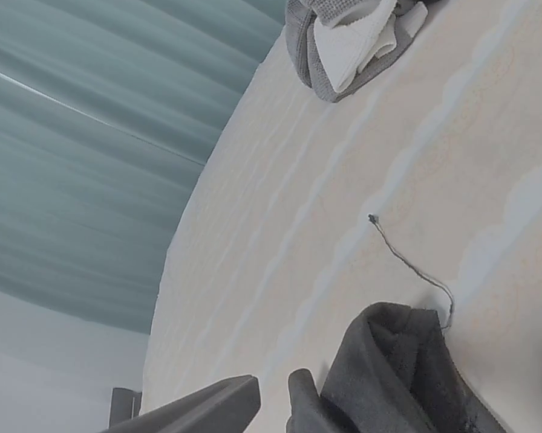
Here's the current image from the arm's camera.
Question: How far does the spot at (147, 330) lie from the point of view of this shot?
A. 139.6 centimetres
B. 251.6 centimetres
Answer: B

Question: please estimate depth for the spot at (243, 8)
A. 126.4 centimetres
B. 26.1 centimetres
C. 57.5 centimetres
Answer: A

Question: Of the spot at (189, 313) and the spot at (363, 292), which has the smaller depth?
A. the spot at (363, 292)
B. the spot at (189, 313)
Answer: A

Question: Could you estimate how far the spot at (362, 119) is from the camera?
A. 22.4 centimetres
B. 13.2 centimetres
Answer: A

